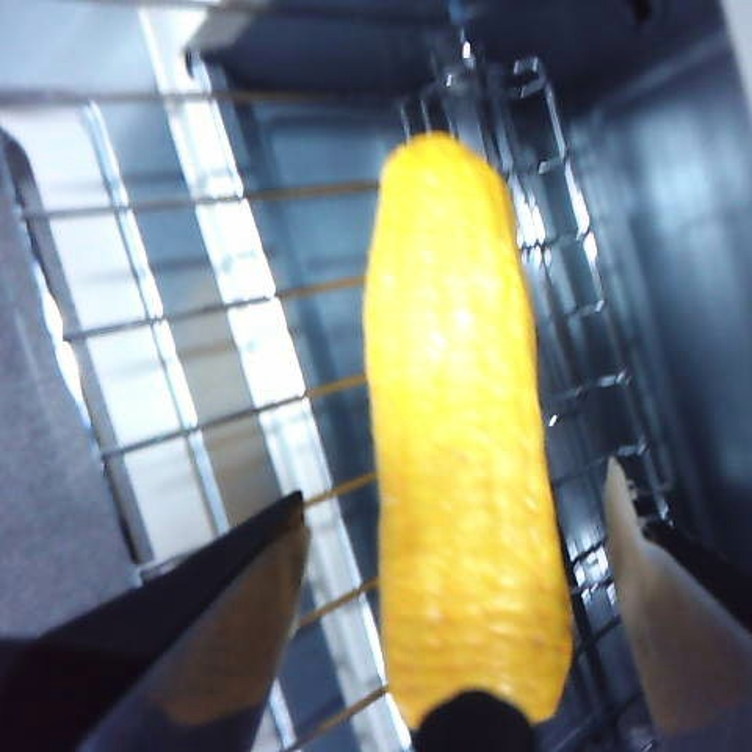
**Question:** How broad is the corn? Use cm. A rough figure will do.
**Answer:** 3 cm

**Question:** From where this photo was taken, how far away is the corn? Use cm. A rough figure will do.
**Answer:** 13 cm

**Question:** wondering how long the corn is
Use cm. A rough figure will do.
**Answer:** 11 cm

